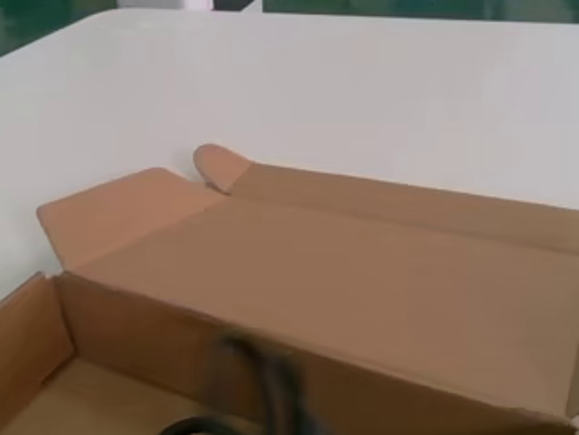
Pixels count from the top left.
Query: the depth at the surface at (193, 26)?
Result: 854 millimeters.
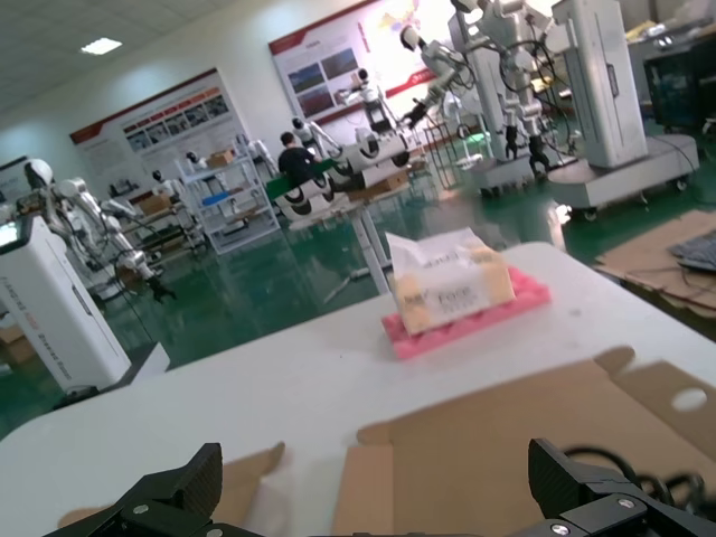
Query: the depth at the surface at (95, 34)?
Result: 4894 millimeters.
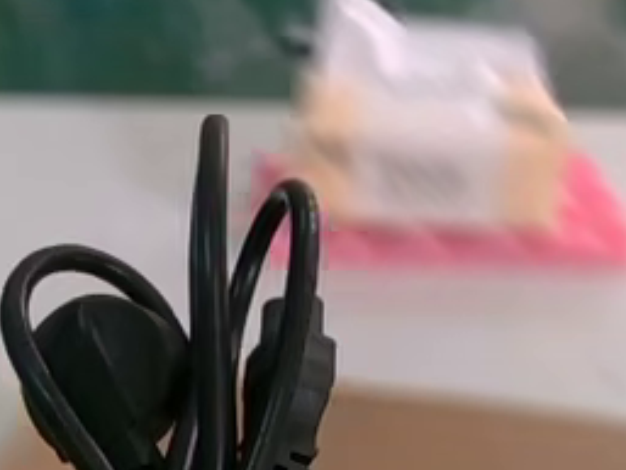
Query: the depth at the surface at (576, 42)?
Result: 2703 millimeters.
